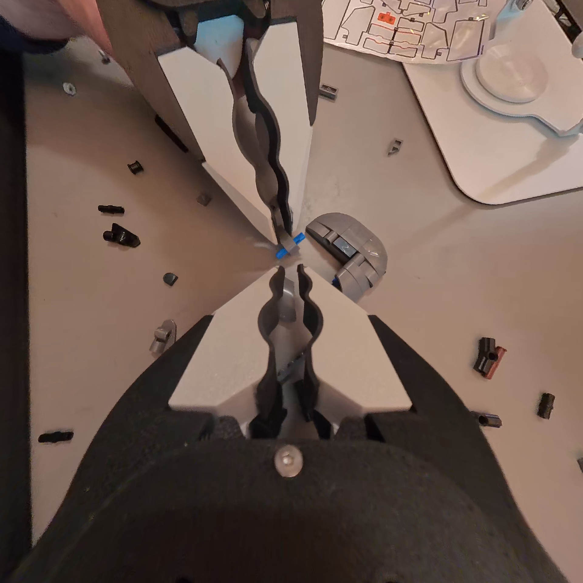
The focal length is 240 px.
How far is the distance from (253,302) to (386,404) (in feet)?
0.198

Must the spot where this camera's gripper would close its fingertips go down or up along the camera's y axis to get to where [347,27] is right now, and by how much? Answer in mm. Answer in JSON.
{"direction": "up", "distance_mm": 235}

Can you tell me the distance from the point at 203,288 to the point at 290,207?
0.081 metres

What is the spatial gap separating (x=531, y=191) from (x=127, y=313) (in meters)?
0.319

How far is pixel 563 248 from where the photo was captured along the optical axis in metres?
0.189

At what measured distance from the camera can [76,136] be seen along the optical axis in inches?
7.71

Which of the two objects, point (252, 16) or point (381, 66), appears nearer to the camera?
point (252, 16)

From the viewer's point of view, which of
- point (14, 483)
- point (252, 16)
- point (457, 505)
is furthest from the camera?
point (14, 483)

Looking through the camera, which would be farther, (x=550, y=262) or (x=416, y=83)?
(x=416, y=83)

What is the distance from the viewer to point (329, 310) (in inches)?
3.81

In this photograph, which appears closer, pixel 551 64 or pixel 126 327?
pixel 126 327

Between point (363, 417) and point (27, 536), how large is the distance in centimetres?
20.5

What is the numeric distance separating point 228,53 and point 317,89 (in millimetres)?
48

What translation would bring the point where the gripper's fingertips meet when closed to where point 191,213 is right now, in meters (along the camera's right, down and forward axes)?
(-0.077, -0.045, 0.033)

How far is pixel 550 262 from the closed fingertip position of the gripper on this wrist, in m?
0.199

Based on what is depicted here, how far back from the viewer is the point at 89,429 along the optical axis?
0.149 m

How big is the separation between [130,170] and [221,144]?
0.109 meters

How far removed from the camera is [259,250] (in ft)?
0.592

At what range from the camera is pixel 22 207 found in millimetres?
176

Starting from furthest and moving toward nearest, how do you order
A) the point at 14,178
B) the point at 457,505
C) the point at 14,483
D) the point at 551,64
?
the point at 551,64
the point at 14,178
the point at 14,483
the point at 457,505

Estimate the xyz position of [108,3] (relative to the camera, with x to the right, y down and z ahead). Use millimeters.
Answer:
(-68, -106, 90)

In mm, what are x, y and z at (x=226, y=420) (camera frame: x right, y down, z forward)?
(-16, 31, 59)

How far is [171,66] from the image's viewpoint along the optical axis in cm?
10.3

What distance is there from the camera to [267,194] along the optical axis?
7.56 inches

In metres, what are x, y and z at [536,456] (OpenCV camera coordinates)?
(0.155, 0.104, 0.154)

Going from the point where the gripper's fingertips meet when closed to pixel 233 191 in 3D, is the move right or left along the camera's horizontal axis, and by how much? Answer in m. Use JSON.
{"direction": "left", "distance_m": 0.033}

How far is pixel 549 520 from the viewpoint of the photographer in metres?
0.146
